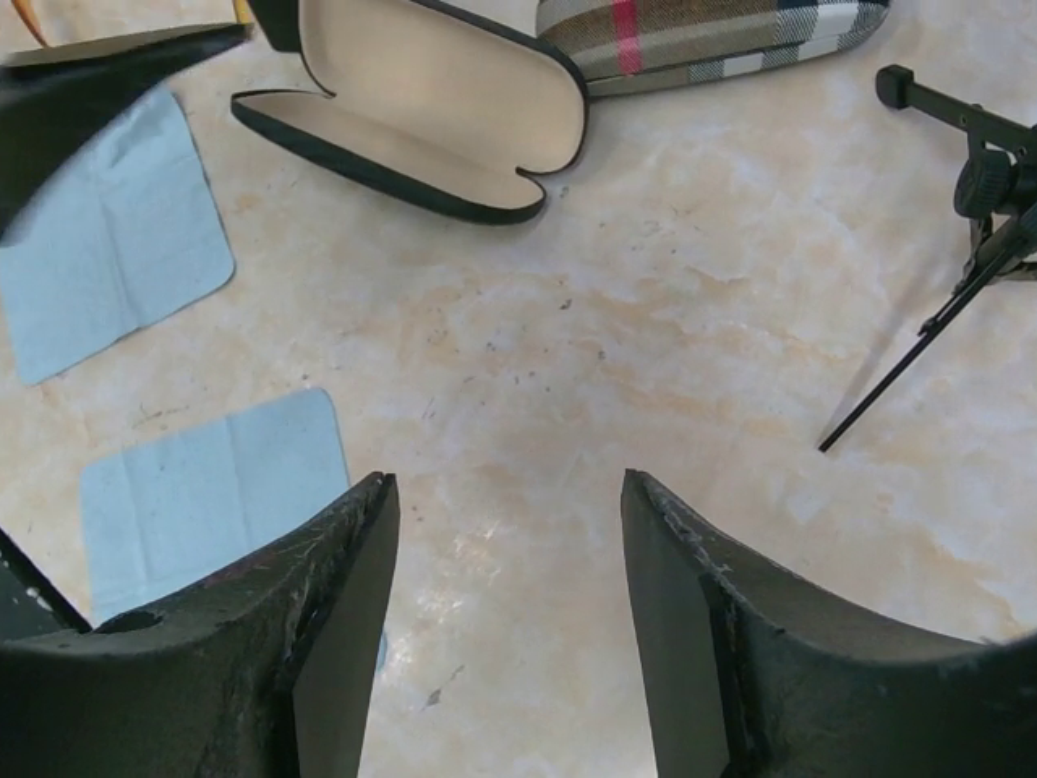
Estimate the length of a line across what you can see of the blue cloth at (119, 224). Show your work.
Real span ≈ 13.2 cm
Opposite edges: (0, 287), (204, 180)
Span in pixels = sqrt((204 - 0)^2 + (287 - 180)^2) = 230 px
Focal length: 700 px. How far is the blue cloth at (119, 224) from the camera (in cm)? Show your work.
Distance from the camera = focal length * real span / span in pixels = 700 * 13.2 / 230 = 40.2 cm
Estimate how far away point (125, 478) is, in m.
0.35
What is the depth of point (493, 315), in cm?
33.0
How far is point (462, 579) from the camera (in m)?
0.31
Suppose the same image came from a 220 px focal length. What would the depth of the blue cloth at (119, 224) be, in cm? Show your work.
Distance from the camera = focal length * real span / span in pixels = 220 * 13.2 / 230 = 12.6 cm
